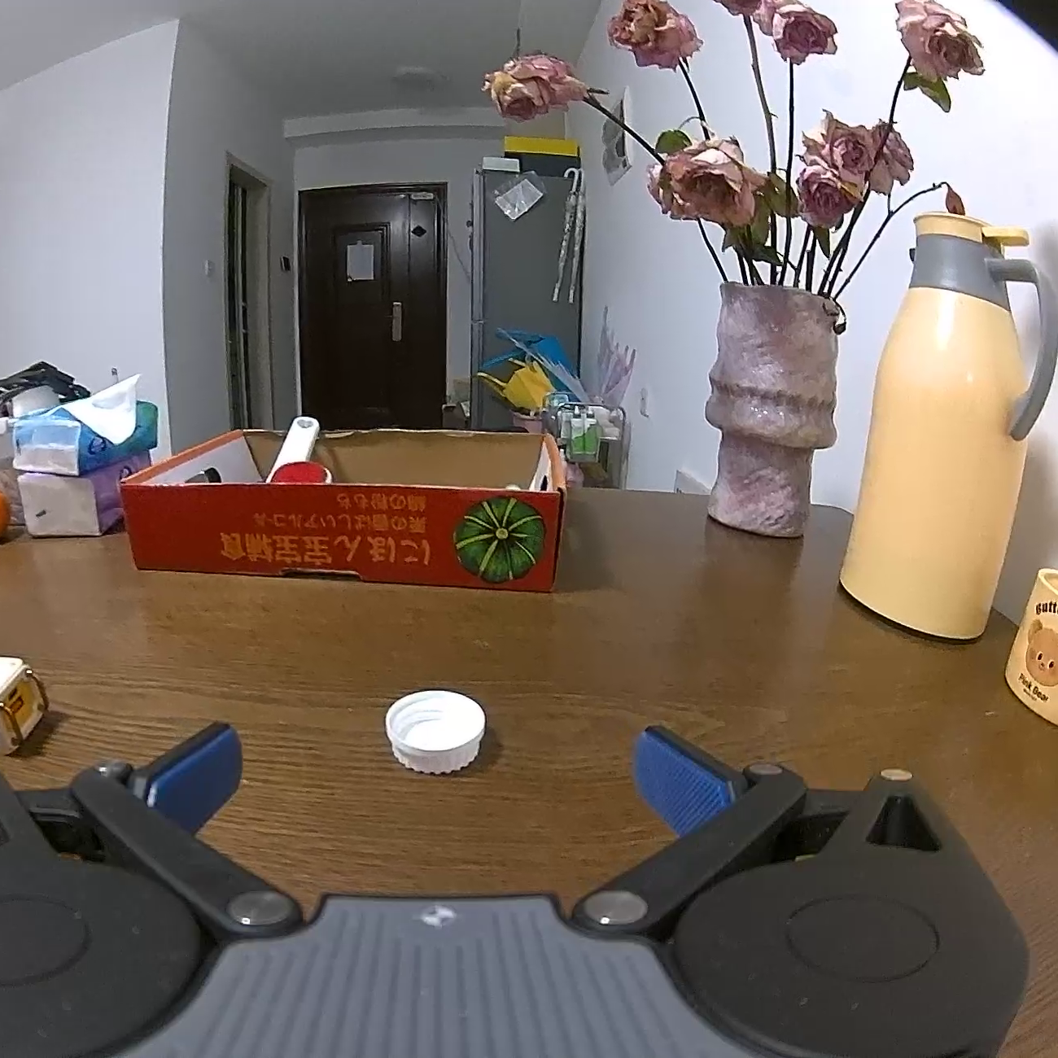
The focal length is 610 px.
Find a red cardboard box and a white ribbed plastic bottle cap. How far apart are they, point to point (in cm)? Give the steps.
Red cardboard box: pixel (418, 504), depth ~ 38.7 cm
White ribbed plastic bottle cap: pixel (436, 729), depth ~ 24.7 cm
Difference across the image ~ 11.2 cm
Depth difference = 38.7 - 24.7 = 14.0 cm
Distance = sqrt(difference across the image**2 + depth difference**2) = sqrt(11.2**2 + 14.0**2) = 17.9 cm
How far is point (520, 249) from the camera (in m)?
2.66
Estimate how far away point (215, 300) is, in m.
2.99
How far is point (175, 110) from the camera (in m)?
2.03
